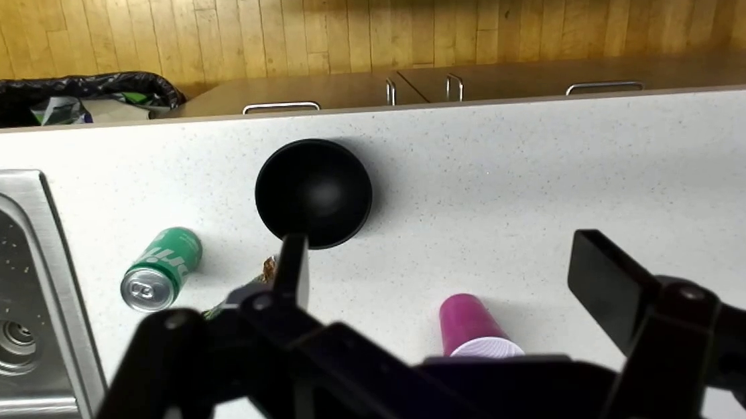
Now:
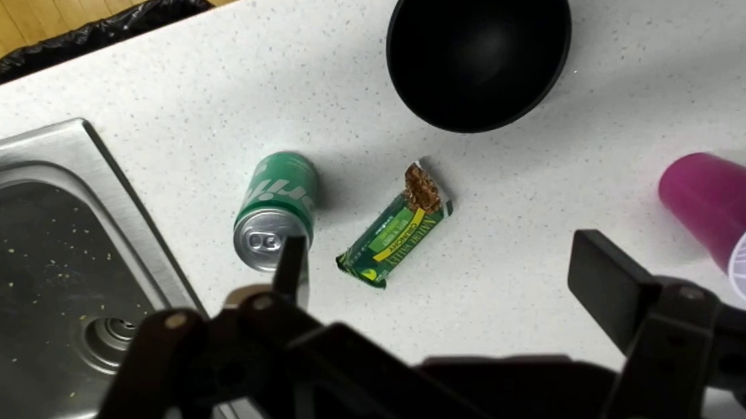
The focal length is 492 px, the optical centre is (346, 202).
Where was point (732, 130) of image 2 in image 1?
[489, 284]
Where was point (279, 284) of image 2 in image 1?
on the gripper
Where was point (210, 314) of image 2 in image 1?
[97, 335]
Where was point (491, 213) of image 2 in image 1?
[323, 304]
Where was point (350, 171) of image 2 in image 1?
[226, 251]
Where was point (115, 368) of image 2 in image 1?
[0, 367]
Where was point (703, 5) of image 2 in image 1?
[472, 200]
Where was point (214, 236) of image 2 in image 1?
[114, 275]
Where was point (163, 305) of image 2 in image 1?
[59, 320]
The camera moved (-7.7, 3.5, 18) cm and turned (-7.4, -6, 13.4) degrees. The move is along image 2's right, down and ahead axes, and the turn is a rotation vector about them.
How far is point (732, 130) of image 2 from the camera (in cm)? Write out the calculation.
Same point in image 1: (489, 284)
Lens distortion: small
Without the rotation = (489, 284) rotated by (7.4, 6, -13.4) degrees = (553, 180)
Shift in x = 553 - 732 = -179 px
Pixels from centre = 553 - 346 = 207 px
Depth = (focal length * move right - pixels from centre * move ahead) / shift = (492 * (-7.7) - 207 * 18) / (-179) = (-3788.4 - 3726) / (-179) = -7514.4 / (-179) = 42.0 cm
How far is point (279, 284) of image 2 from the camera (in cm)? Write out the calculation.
Same point in image 1: it moves with the camera, so can't triangulate
Depth: about 12.7 cm
